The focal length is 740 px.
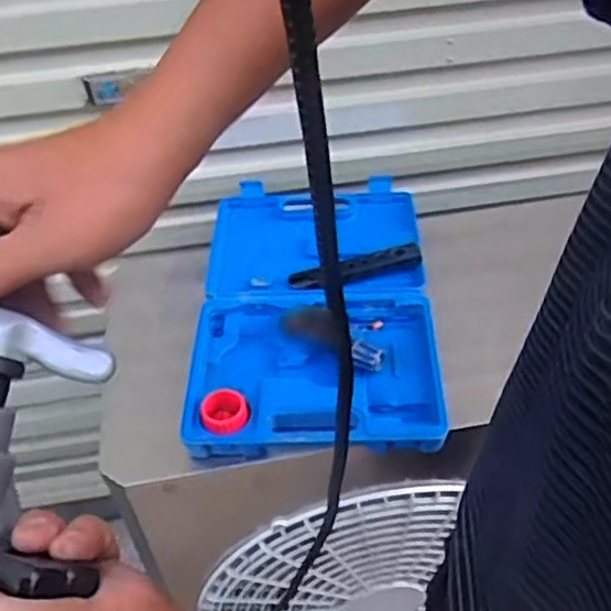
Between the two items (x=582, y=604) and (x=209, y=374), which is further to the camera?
(x=209, y=374)

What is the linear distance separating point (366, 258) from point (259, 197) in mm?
223

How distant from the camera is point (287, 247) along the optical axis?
1.05m

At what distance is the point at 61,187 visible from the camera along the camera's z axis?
35.3 centimetres

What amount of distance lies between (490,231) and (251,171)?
0.43 metres

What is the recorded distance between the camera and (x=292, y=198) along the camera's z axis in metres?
1.10

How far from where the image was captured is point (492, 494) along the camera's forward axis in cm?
49.0

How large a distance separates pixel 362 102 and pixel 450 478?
0.54m

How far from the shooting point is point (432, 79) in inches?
41.92

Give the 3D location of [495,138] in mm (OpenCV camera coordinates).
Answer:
(299, -262, 1152)

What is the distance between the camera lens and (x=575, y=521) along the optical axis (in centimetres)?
34.9

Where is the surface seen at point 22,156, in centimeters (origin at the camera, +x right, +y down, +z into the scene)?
(-13.2, -7.0, 35.2)

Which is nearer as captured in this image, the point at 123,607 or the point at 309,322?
the point at 123,607

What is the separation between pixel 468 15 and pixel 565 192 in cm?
37.1

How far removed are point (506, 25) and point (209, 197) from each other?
496 mm

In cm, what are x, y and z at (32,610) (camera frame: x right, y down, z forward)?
(-9.7, 10.9, 26.8)

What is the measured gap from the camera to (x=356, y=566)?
968 mm

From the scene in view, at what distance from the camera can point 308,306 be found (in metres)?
0.91

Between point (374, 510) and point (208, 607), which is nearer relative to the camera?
point (374, 510)

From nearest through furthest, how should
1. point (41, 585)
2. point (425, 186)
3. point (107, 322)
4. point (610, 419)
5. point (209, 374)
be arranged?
point (41, 585) < point (610, 419) < point (209, 374) < point (425, 186) < point (107, 322)

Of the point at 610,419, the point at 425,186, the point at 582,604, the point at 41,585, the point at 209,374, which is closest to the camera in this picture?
the point at 41,585

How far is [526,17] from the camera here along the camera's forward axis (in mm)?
1006

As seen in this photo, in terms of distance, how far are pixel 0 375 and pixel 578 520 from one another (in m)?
0.28
